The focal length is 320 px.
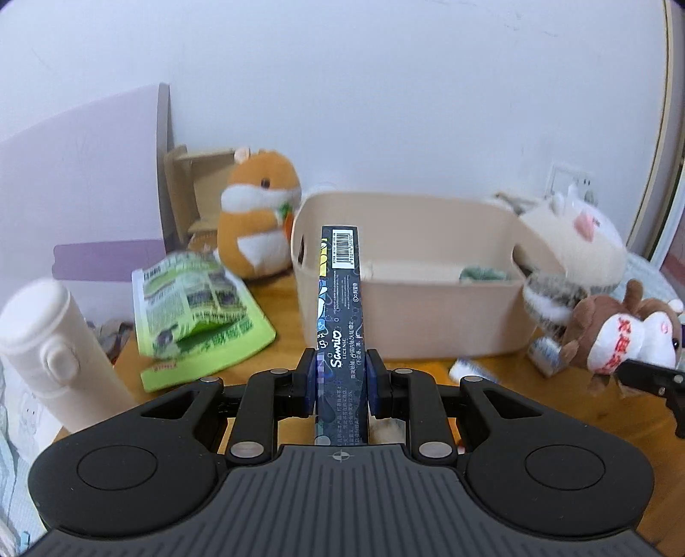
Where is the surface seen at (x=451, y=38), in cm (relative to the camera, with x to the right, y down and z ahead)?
(19.8, -43.4, 42.8)

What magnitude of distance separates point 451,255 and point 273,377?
0.425 metres

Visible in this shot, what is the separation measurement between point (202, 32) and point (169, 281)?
1.476 ft

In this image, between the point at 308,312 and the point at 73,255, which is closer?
the point at 308,312

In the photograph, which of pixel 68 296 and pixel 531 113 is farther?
pixel 531 113

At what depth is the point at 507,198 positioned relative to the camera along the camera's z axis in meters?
0.531

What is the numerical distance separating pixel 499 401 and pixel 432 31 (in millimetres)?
597

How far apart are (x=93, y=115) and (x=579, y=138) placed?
1032 millimetres

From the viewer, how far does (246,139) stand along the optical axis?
537mm

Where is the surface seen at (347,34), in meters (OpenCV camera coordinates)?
(0.010, -0.424, 0.431)

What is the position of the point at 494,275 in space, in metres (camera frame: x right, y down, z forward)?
(0.215, -0.006, 0.413)

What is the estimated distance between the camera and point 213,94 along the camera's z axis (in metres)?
0.482

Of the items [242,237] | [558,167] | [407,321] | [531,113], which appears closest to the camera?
[407,321]

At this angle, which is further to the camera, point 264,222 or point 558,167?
point 558,167

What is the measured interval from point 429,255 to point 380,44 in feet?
1.242

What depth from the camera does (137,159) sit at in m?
0.468

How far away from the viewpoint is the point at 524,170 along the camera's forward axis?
0.573 m

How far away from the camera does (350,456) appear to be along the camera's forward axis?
0.060 metres

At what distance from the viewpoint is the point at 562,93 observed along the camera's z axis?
18.28 inches

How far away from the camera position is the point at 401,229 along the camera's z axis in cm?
45.4

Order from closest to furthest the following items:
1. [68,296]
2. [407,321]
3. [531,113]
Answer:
[68,296] → [407,321] → [531,113]

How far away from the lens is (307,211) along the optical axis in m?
0.399

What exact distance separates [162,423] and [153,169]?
0.560 meters
